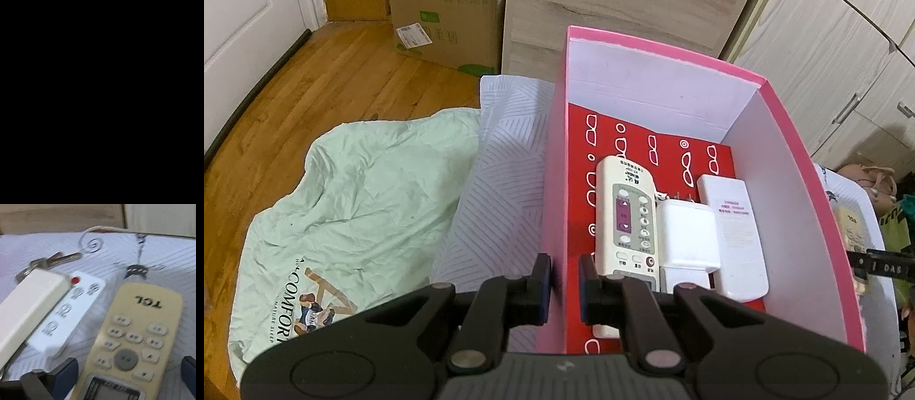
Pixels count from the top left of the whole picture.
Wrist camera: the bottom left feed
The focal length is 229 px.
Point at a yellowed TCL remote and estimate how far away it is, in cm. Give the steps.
Pixel: (132, 343)
Edges: (93, 345), (165, 368)
Apparent span = √((165 - 93)² + (368 - 345)²) = 76 px
Physical span ≈ 5.5 cm
Depth = focal length · physical span / apparent span = 229 · 5.5 / 76 = 16.6 cm
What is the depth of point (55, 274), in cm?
20.0
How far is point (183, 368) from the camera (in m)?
0.137
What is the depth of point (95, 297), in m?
0.203
